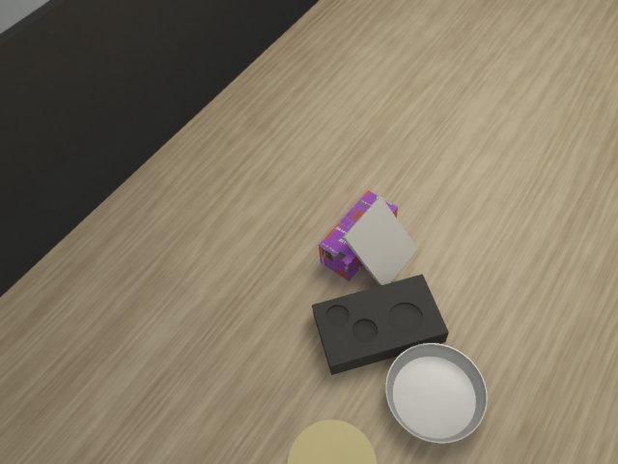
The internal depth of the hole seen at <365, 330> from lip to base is 0.2 in.
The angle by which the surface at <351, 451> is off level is 0°.
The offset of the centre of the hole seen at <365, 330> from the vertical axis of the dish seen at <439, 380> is 4.2 in.
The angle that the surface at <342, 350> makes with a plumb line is 90°.
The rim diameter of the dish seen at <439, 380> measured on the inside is 4.4 in.
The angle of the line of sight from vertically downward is 34°.
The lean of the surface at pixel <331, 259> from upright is 1°.
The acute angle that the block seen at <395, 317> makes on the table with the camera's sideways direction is 15°.
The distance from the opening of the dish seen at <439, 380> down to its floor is 0.8 in.
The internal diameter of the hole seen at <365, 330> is 1.2 in.
